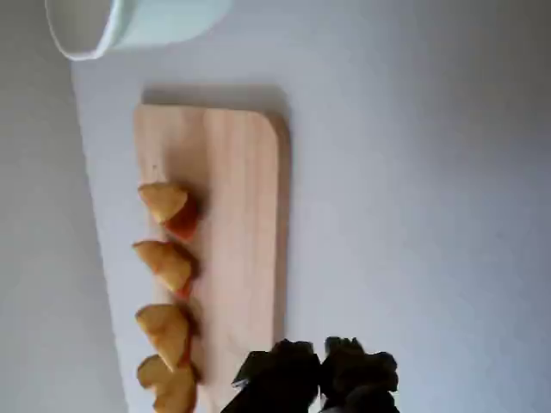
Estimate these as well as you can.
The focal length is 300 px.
> What distance is the spot at (475, 125) from the camera at?
a) 85 millimeters
b) 176 millimeters
c) 122 millimeters
d) 59 millimeters
a
> Give me the range from the camera to the spot at (186, 205).
a) 352 millimeters
b) 183 millimeters
b
> Does the spot at (179, 268) sit beyond the 420 millimeters mark from the camera?
a) Yes
b) No
b
